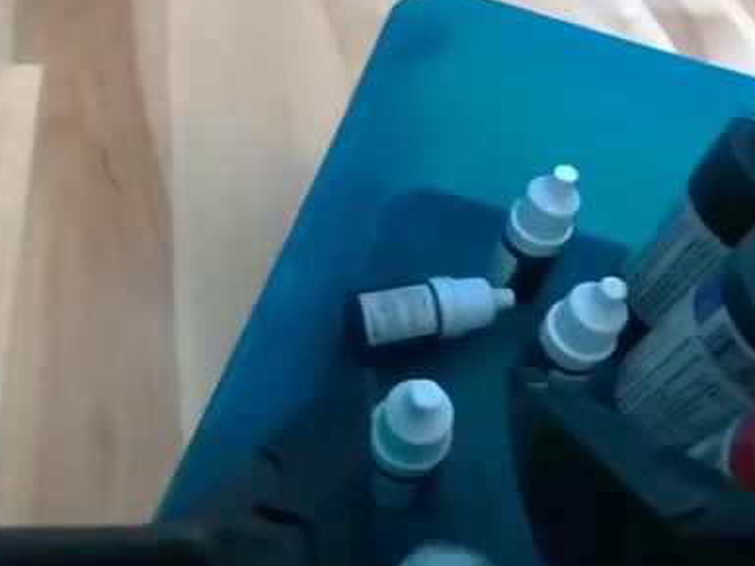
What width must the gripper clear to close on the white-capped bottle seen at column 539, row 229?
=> 1.7 centimetres
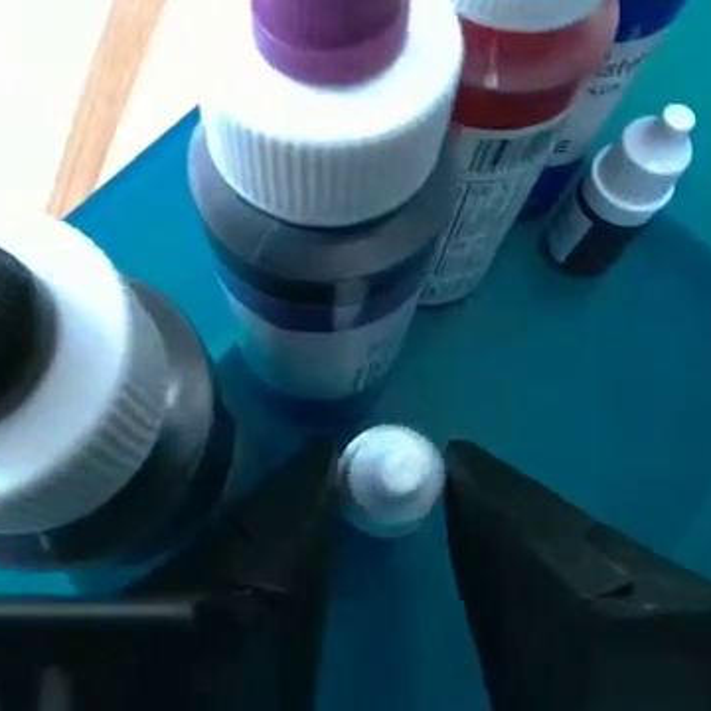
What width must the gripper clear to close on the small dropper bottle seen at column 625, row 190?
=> 1.6 centimetres
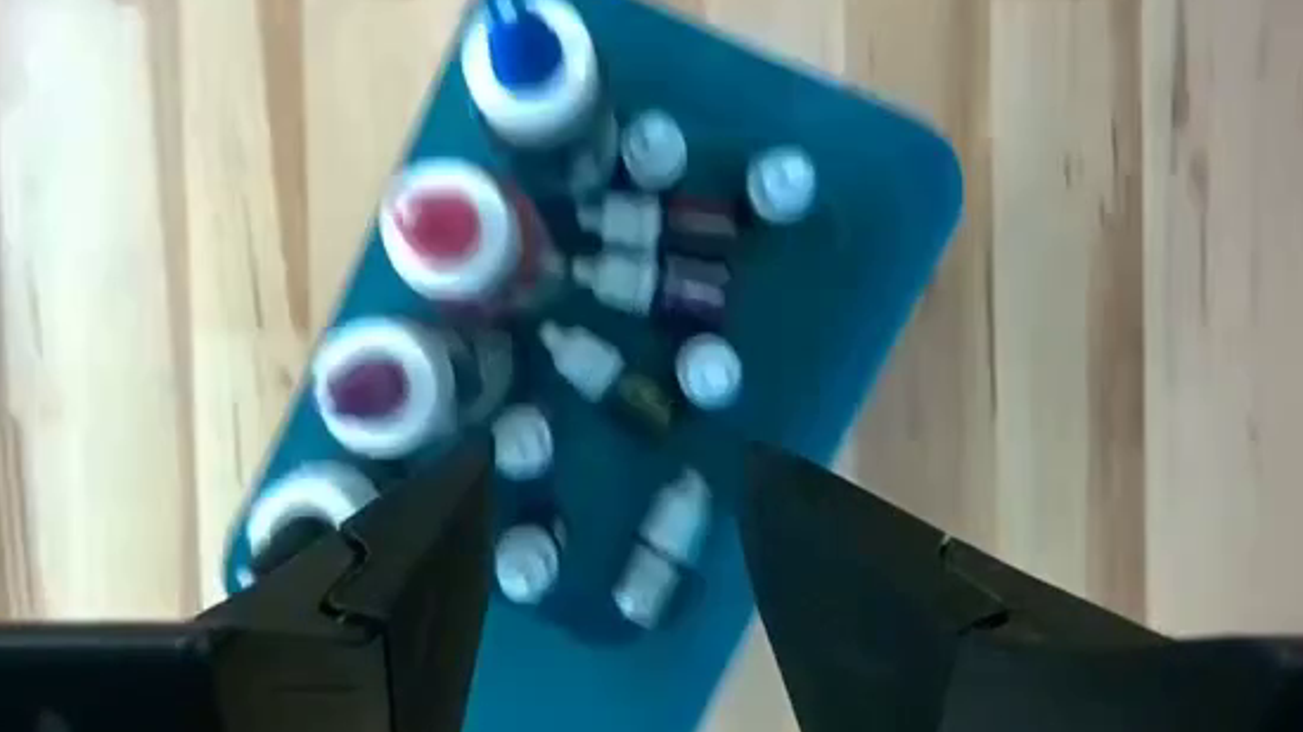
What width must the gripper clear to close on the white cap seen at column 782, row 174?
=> 1.8 centimetres
